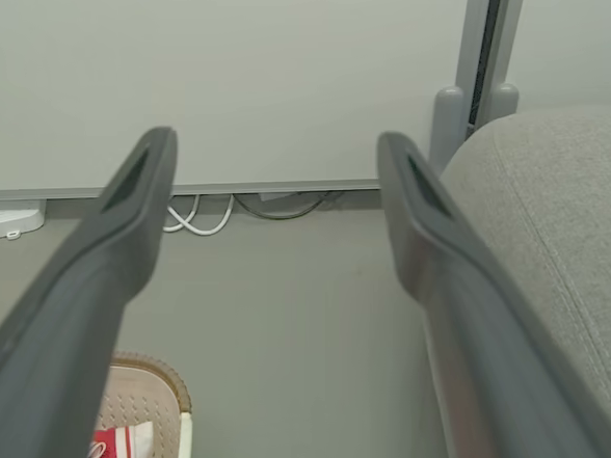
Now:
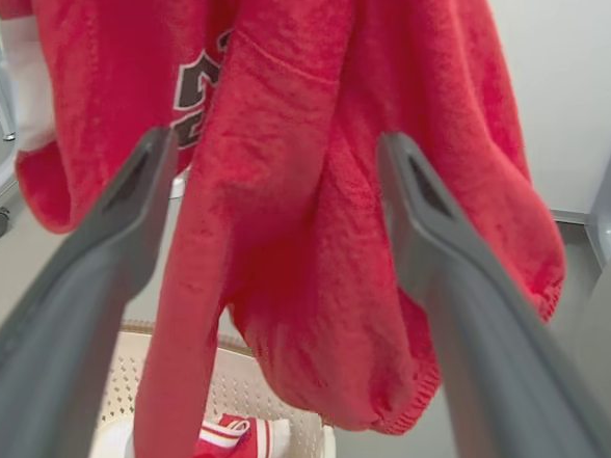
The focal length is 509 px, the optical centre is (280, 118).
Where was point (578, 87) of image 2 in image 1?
[394, 63]
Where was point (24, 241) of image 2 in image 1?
out of view
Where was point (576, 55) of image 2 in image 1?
[387, 34]
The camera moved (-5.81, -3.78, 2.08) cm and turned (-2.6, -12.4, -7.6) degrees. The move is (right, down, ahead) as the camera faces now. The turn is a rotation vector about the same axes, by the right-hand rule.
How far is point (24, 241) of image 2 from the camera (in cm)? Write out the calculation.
In image 1: out of view, so can't triangulate
Estimated depth ≈ 82.8 cm
